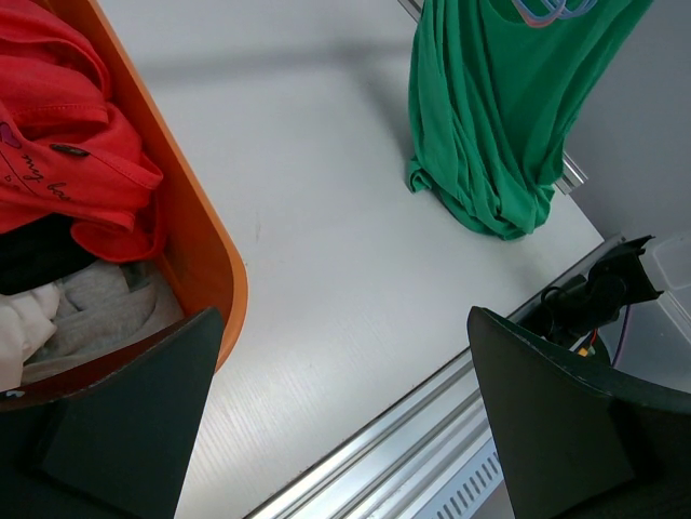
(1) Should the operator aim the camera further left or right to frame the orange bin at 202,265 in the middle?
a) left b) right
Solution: a
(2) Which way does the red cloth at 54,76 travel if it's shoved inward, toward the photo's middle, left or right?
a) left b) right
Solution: b
